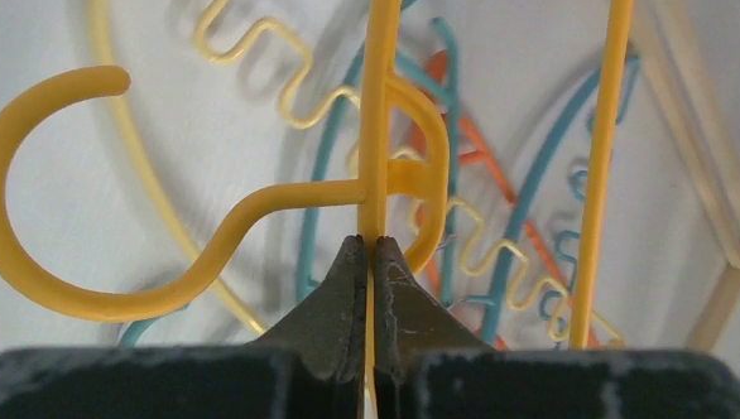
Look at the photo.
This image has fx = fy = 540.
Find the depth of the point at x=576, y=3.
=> approx. 37.8 cm
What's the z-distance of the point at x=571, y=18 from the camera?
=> approx. 37.8 cm
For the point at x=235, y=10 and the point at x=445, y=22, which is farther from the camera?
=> the point at x=445, y=22
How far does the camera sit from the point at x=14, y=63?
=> approx. 20.4 cm
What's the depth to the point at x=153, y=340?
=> approx. 26.0 cm
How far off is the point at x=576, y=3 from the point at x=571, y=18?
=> approx. 1.2 cm
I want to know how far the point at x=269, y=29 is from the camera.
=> approx. 25.6 cm
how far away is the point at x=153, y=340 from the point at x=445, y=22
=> approx. 22.3 cm
